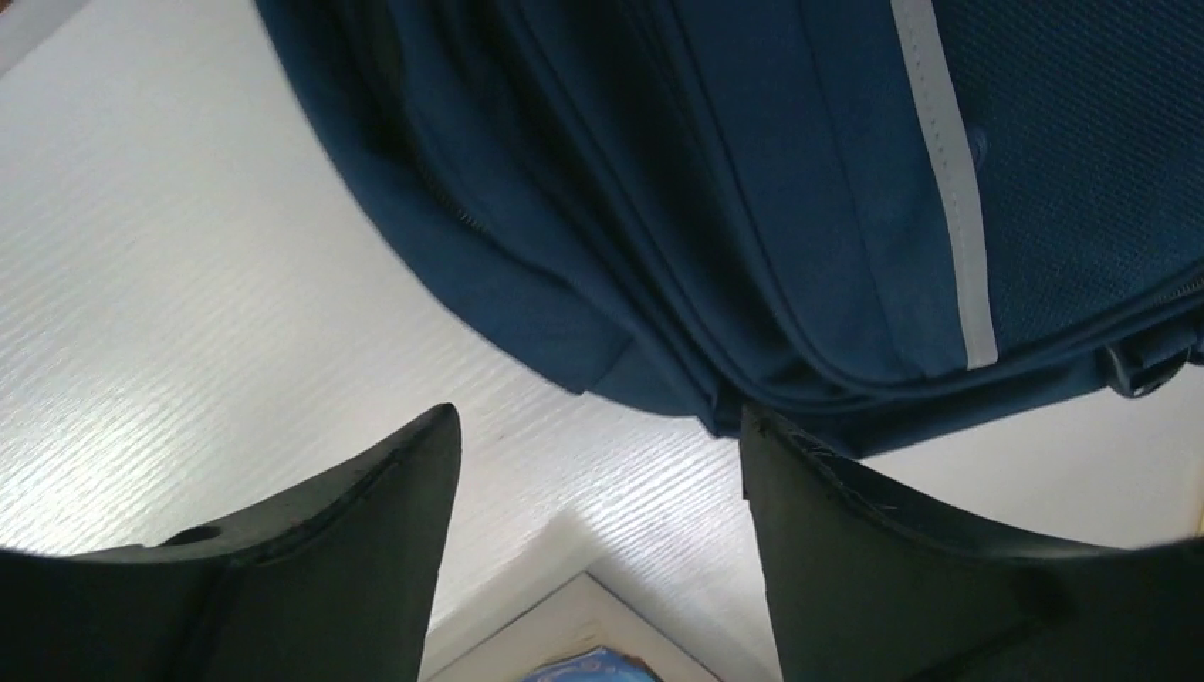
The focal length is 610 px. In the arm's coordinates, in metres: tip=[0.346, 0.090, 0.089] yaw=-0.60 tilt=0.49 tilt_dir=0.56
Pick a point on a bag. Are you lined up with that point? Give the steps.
Bag: at (834, 212)
Going straight down, the gripper lands at: (571, 345)
Error right in the image ≈ 0.065 m
Error up in the image ≈ 0.043 m
Image right, in the arm's axes = (cos(yaw), sin(yaw)) = (cos(-0.60), sin(-0.60)) = (0.825, -0.565)
Image up, in the arm's axes = (-sin(yaw), cos(yaw)) = (0.565, 0.825)
Move = error right × image right + error up × image up = 0.065 × (0.825, -0.565) + 0.043 × (0.565, 0.825) = (0.078, -0.001) m
Target = tip + move = (0.346, 0.090) + (0.078, -0.001) = (0.424, 0.089) m
Distance to move = √(0.078² + (-0.001)²) = 0.078 m
Lined up (within 0.02 m)? 0.078 ≥ 0.02, so no
